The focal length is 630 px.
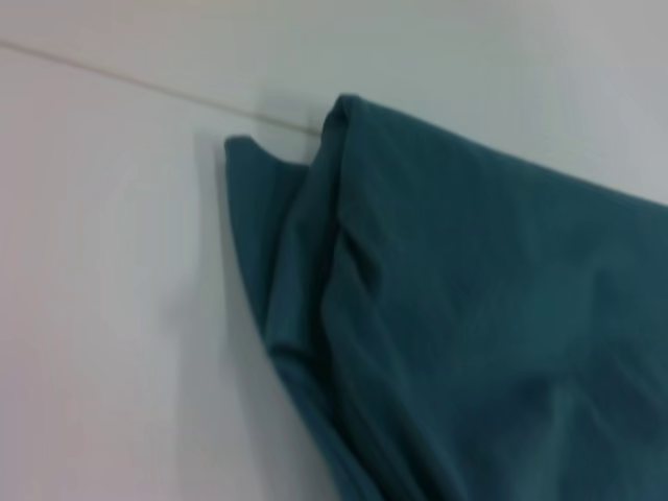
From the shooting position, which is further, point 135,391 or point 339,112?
point 339,112

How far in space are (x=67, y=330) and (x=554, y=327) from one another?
9.13 inches

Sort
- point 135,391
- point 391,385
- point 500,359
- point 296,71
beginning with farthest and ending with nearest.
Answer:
1. point 296,71
2. point 500,359
3. point 391,385
4. point 135,391

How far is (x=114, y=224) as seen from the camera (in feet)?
0.82

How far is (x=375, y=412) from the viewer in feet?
0.80

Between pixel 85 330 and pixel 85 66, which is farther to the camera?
pixel 85 66

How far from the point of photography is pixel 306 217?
0.28 metres

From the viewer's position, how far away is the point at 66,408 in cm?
20.7

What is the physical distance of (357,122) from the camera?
12.31 inches

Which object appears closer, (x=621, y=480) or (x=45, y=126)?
(x=45, y=126)

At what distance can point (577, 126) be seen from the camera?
465 millimetres

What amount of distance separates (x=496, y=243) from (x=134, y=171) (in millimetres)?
185

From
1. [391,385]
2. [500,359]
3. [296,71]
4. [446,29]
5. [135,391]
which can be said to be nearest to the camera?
[135,391]

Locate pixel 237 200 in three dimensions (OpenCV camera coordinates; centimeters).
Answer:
(-3.9, -2.4, 28.0)

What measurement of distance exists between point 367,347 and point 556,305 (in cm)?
13.1

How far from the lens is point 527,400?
28.4cm

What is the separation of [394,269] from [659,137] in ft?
1.16

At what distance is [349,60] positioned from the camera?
37.9 cm

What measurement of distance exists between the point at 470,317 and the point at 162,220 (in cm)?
14.5

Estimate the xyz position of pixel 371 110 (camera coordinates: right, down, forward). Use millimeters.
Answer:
(22, -74, 324)

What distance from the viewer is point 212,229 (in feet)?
0.89

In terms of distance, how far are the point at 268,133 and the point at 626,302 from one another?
8.95 inches

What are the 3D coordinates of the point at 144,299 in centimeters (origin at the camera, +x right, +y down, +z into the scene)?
(-6.8, 1.7, 23.9)
